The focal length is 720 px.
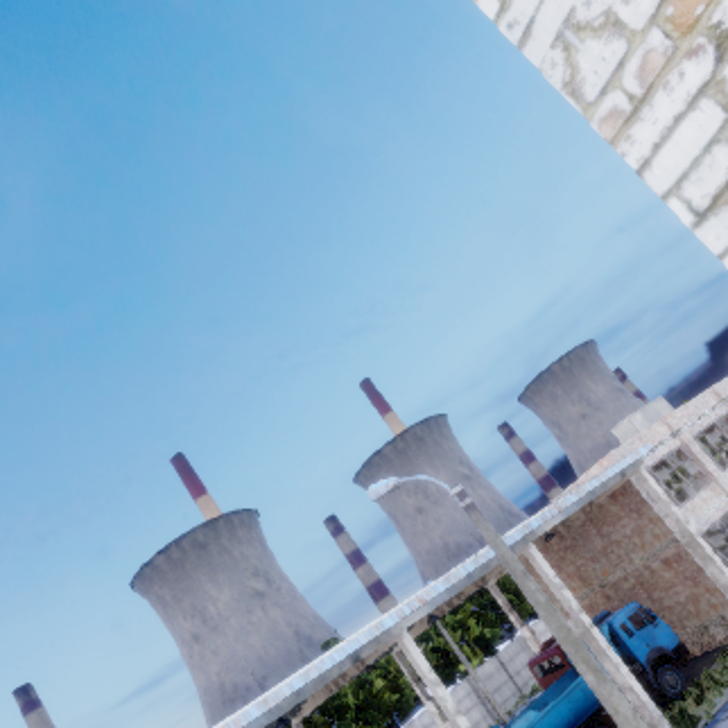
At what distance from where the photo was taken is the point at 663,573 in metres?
29.7

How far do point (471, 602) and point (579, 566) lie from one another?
25743mm

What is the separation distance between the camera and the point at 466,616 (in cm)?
5329

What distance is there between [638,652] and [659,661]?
1.34 meters

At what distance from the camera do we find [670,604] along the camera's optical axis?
29.9 metres

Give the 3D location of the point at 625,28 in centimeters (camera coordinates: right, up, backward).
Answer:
(157, 196, -449)

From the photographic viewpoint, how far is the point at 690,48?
4.22 metres

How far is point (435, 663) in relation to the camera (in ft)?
169

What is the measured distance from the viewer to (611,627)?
2650 centimetres

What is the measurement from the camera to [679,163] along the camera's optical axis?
444cm

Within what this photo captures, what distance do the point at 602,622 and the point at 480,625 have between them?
28.9 meters

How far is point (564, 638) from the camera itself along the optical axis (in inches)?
475

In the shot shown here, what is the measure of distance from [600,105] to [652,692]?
2788 cm

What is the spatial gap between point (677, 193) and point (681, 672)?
3026 cm

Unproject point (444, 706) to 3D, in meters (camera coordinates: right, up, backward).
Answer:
(2.39, -10.11, -20.16)

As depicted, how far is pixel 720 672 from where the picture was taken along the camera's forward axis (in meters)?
24.5

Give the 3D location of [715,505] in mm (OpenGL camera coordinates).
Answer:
(15413, -6292, -30480)
